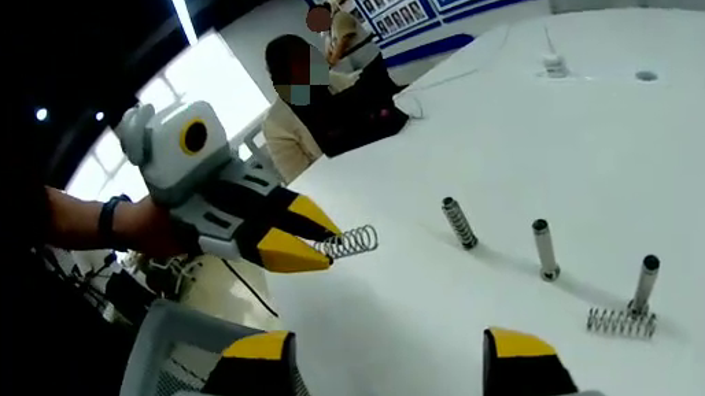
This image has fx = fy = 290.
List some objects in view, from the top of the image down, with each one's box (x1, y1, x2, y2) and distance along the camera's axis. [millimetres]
1. small white bottle: [542, 53, 569, 78], 397 mm
2. black laptop: [291, 84, 409, 158], 648 mm
3. metal pin: [532, 219, 560, 282], 187 mm

